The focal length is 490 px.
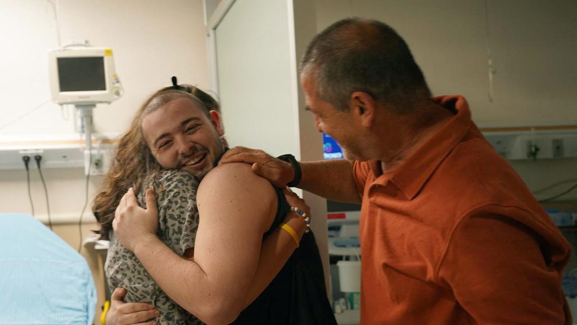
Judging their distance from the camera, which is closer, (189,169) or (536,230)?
(536,230)

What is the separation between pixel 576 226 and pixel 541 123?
686mm

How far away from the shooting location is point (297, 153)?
50.9 inches

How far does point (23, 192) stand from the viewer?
9.07ft

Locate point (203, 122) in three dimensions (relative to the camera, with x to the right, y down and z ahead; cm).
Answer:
(-20, -9, 115)

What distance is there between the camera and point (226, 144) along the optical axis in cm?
130

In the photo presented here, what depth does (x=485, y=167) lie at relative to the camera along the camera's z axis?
854mm

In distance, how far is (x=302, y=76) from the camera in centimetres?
103

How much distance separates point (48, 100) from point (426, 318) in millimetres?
2549

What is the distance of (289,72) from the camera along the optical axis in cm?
134

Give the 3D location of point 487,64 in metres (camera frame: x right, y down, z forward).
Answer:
(1.29, -0.64, 3.21)

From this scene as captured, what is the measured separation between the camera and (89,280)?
212 centimetres

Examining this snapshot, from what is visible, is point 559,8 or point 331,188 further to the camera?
point 559,8

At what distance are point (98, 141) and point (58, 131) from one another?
0.24 meters

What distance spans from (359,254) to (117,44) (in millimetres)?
1820

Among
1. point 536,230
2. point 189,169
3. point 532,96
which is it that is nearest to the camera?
point 536,230

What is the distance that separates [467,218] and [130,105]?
96.6 inches

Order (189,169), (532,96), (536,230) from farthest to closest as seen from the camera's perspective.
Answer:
(532,96) → (189,169) → (536,230)

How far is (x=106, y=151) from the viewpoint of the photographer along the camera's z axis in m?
2.77

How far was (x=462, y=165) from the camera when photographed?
2.84 ft

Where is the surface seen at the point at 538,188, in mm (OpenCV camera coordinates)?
(1649, 168, 3262)

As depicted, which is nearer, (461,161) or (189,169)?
(461,161)

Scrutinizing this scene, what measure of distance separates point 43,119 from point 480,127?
8.71ft
